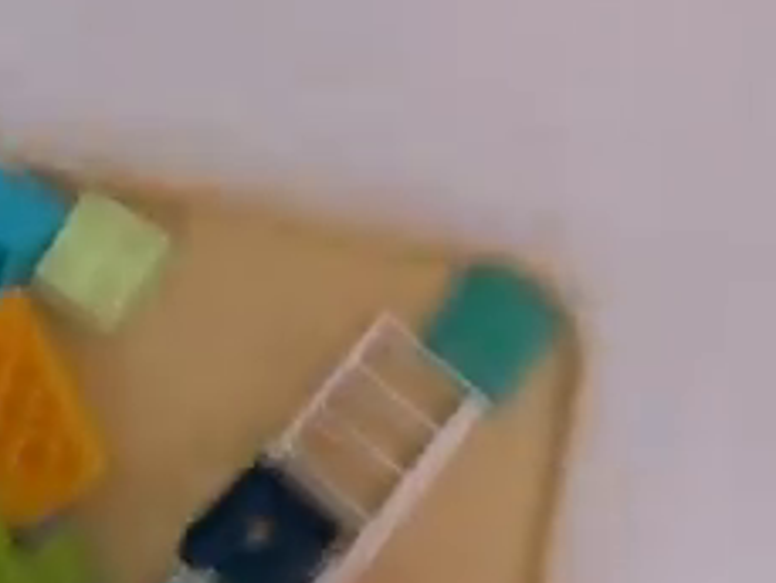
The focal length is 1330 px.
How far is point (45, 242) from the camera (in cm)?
41.2
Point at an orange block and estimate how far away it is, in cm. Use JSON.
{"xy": [15, 408], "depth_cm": 39.6}
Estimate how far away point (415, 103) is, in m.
0.443
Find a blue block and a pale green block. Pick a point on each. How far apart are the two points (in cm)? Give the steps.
Blue block: pixel (1, 222), depth ≈ 41.1 cm
Pale green block: pixel (106, 255), depth ≈ 40.9 cm
Offset across the image ≈ 3.5 cm
Depth offset = 41.1 − 40.9 = 0.2 cm
Total distance = √(offset across the image² + depth offset²) = √(3.5² + 0.2²) = 3.5 cm
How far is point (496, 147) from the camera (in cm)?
43.5
